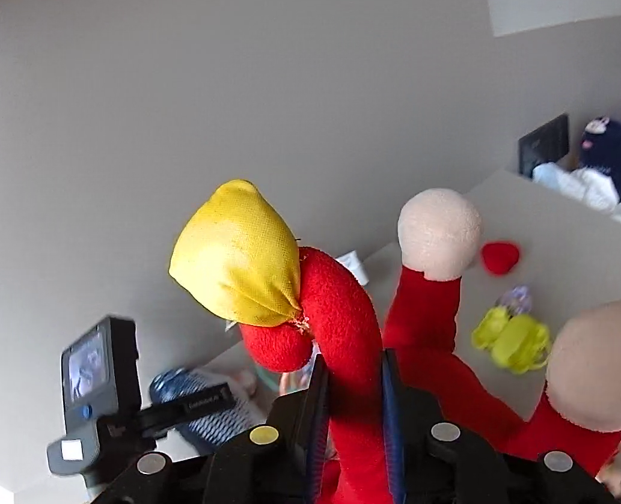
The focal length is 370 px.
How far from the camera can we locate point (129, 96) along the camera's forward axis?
0.28 m

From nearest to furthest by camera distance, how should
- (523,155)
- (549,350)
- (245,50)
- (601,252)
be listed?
1. (549,350)
2. (245,50)
3. (601,252)
4. (523,155)

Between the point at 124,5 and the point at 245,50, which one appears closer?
the point at 124,5

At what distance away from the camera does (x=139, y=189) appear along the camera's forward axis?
12.68 inches

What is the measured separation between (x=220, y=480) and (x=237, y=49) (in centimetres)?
33.7

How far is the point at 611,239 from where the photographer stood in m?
0.35

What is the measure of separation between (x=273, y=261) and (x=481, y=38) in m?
0.48

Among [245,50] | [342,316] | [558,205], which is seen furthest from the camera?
[558,205]

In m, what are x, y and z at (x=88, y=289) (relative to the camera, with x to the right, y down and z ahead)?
(-0.234, 0.035, 0.335)

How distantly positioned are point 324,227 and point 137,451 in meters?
0.31

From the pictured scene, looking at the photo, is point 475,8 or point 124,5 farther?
point 475,8

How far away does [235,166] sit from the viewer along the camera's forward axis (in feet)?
1.17

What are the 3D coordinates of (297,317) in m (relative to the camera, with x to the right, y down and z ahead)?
(-0.004, 0.022, 0.121)

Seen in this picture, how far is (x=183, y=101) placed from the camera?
305 millimetres

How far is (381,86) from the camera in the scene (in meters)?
0.38

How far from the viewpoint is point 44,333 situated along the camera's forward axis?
0.33 metres

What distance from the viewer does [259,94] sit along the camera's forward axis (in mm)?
332

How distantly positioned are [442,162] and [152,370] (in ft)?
1.50

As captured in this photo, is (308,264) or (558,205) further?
(558,205)

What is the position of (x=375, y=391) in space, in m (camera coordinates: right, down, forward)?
(0.021, 0.046, 0.114)

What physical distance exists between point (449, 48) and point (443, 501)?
18.69 inches

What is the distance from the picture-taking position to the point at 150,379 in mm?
413

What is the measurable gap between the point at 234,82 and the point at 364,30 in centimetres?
15.0
